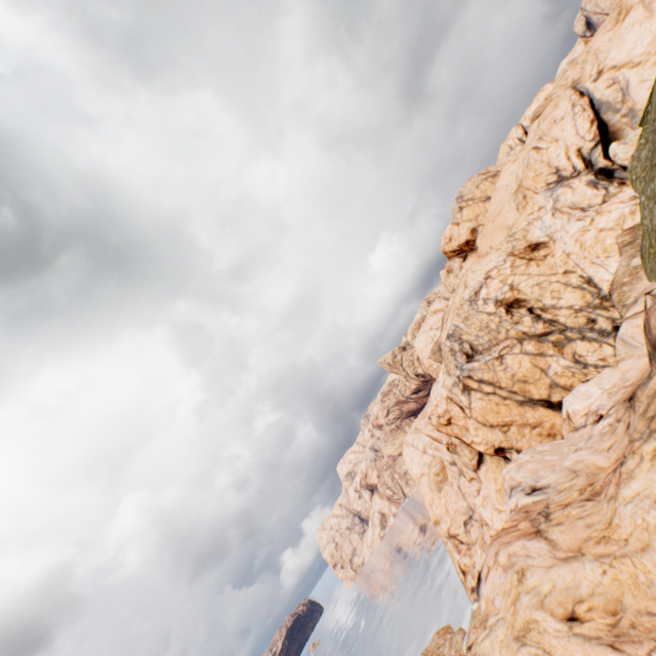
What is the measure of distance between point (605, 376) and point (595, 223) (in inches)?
594

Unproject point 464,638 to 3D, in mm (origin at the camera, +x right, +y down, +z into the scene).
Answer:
(18174, 41180, 43562)

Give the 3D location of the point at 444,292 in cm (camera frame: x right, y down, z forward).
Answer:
(2179, -662, 6144)

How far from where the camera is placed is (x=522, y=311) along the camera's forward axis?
96.7 ft

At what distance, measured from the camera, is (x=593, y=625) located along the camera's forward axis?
9.30 metres

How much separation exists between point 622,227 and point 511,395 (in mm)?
16150

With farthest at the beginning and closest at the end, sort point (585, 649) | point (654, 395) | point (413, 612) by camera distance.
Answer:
point (413, 612) > point (654, 395) > point (585, 649)

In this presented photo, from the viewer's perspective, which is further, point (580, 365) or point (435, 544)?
point (435, 544)

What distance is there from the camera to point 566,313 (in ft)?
91.4

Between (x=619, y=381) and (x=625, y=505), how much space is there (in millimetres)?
9752

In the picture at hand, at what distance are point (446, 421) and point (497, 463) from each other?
6805mm

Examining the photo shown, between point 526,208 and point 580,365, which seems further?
point 526,208

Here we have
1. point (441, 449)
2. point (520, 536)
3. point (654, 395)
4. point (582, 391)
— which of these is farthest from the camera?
point (441, 449)

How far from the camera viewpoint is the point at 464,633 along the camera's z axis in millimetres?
43938

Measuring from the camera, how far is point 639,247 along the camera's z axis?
22.9 meters

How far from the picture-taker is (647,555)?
981cm

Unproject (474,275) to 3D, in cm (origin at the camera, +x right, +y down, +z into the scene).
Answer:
(1529, -553, 3434)

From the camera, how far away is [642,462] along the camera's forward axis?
39.1 feet

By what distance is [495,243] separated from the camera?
1631 inches

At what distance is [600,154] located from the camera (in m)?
28.1

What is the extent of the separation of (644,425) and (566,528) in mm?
4878

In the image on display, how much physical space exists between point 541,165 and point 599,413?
2447 cm

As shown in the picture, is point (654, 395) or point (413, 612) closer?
point (654, 395)
